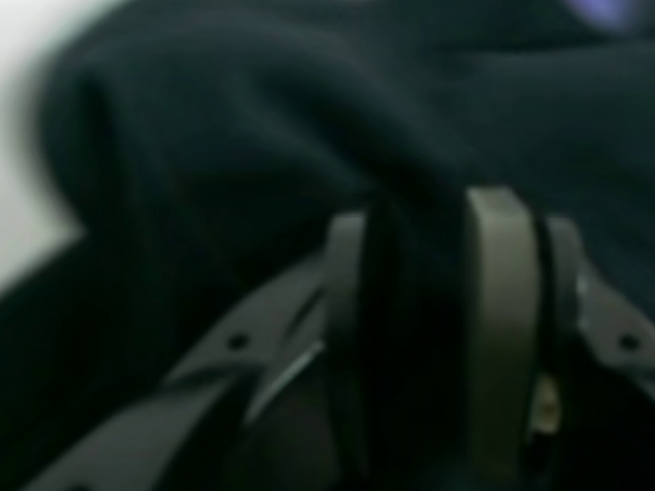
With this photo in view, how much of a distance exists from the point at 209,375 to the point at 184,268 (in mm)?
42

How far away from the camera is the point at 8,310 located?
124mm

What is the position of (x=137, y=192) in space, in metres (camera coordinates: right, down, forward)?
(-0.031, -0.009, 0.122)

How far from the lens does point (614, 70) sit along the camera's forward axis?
0.14m

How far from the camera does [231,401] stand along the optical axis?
79 mm

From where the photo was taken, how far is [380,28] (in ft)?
0.45

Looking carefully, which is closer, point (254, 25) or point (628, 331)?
point (628, 331)

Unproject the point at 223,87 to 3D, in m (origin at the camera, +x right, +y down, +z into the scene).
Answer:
(-0.017, -0.027, 0.123)

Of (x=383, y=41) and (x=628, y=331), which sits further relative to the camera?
(x=383, y=41)

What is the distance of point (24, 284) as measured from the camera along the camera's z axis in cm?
12.5

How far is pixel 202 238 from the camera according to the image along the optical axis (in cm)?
12.2

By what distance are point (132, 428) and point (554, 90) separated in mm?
102

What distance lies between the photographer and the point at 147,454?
0.229 feet

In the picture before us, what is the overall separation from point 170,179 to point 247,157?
0.01 metres

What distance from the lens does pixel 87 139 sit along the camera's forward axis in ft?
0.41

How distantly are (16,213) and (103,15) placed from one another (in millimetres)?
40

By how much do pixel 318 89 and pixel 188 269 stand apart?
0.04 metres

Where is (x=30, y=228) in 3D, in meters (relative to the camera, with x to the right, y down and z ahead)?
(-0.050, -0.003, 0.128)

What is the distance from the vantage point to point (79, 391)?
0.399ft

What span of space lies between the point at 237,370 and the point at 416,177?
2.23 inches
